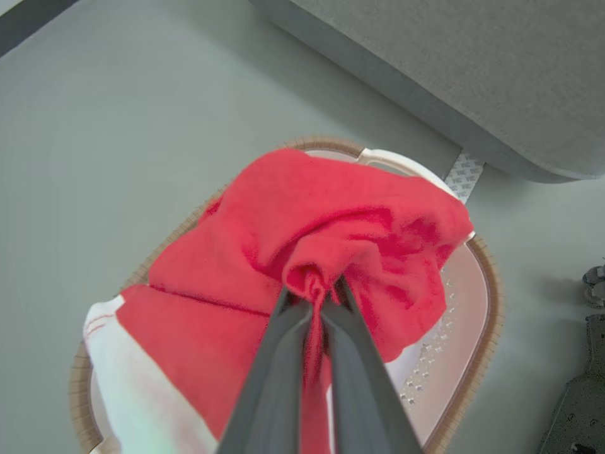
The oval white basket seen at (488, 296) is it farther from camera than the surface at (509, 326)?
No.

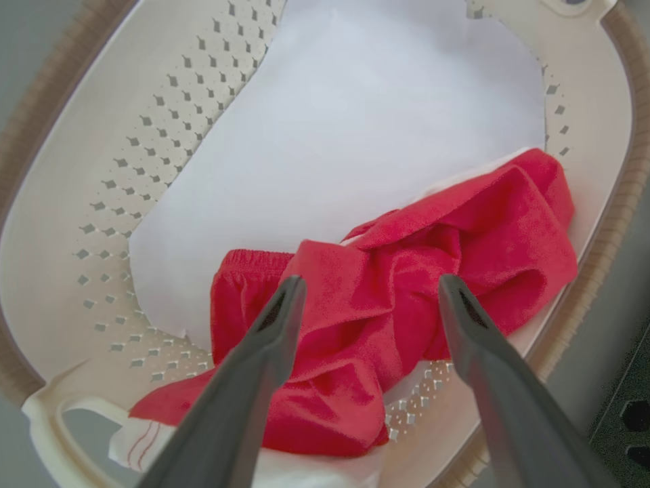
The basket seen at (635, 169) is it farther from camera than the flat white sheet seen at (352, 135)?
No.

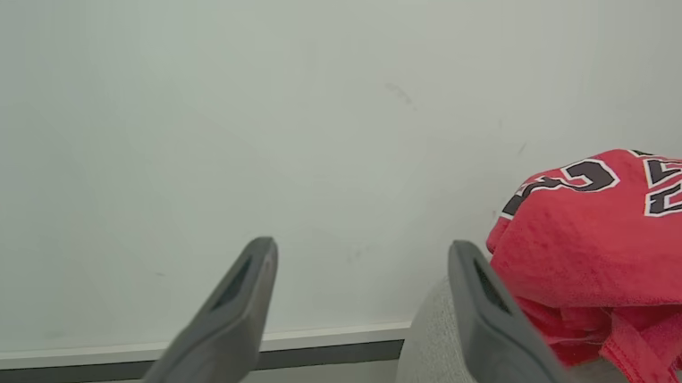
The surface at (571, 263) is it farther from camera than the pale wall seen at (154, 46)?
No.

